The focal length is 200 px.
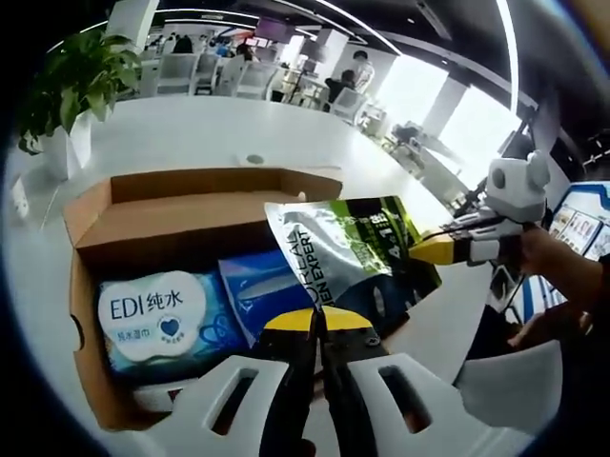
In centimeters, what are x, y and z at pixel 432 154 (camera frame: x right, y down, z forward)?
(140.0, -78.1, 200.3)

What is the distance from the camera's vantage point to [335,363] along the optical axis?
0.058 meters

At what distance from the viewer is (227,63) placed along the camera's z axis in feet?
5.494

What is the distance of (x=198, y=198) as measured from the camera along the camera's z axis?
0.877ft

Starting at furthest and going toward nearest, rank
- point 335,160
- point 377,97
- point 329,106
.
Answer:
point 377,97 → point 329,106 → point 335,160

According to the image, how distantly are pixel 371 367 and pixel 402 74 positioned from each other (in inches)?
238.05

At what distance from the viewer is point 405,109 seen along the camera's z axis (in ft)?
13.739

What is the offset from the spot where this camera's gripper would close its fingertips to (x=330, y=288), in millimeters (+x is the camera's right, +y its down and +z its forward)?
(14, -4, 7)

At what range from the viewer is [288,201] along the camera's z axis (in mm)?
295

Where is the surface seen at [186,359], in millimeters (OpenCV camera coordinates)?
(-97, 106, 103)

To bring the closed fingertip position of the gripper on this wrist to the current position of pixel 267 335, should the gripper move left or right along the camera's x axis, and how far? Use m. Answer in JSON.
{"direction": "left", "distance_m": 0.018}

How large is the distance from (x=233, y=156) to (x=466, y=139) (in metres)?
4.977

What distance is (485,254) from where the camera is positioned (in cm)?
13.9

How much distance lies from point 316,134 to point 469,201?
2.662ft

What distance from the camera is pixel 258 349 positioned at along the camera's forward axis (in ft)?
0.213

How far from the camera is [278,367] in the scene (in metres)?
0.055

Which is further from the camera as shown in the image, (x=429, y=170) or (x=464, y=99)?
(x=464, y=99)

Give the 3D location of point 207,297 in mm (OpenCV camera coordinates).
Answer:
(-90, 65, 145)

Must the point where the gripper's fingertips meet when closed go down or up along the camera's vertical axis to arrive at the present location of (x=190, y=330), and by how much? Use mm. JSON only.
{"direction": "down", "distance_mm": 33}

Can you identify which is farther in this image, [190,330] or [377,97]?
[377,97]

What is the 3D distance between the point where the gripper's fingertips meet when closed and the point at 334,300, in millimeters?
18

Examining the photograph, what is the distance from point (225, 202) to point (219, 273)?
14.2 centimetres

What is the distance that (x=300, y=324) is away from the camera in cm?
8.8

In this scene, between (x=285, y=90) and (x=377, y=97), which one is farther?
(x=377, y=97)

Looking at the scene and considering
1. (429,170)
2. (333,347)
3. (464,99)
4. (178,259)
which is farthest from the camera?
(464,99)

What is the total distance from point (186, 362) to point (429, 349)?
13.07 inches

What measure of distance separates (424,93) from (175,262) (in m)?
5.605
